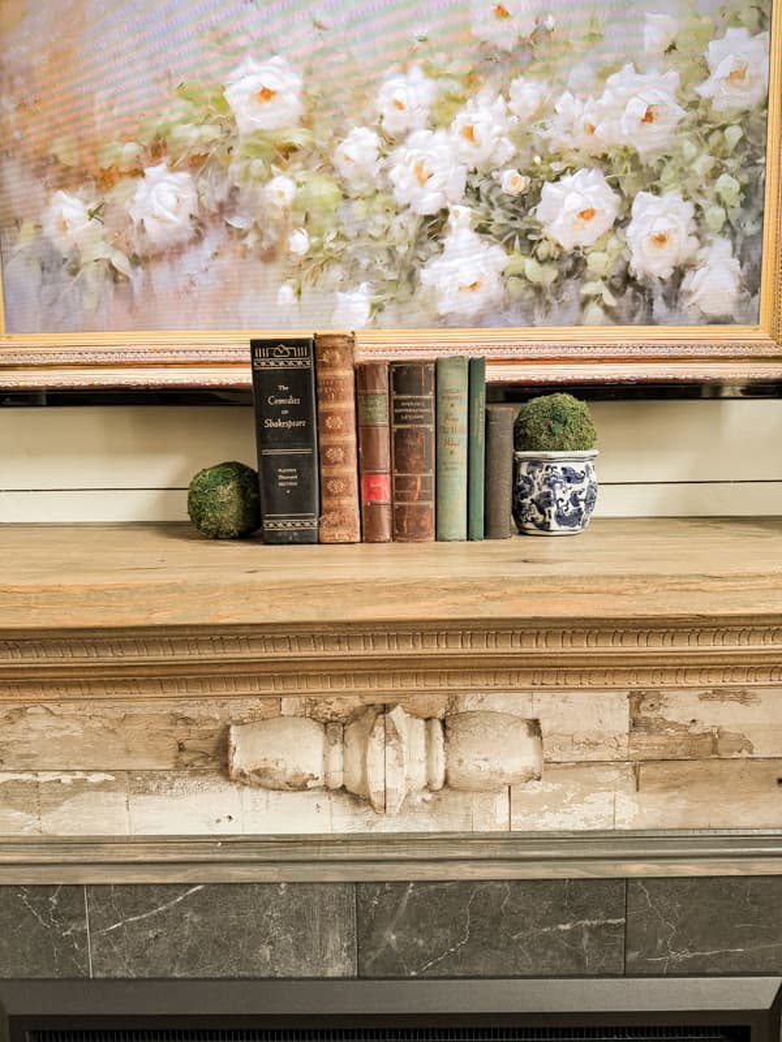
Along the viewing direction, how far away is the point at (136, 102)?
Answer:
The camera is 1.108 meters from the point at (136, 102).
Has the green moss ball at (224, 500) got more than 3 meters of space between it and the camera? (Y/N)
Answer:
N
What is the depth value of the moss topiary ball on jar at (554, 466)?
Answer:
That's 1.025 meters.
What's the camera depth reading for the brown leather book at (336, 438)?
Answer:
About 0.997 meters from the camera.
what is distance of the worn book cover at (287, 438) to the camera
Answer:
About 0.996 meters.
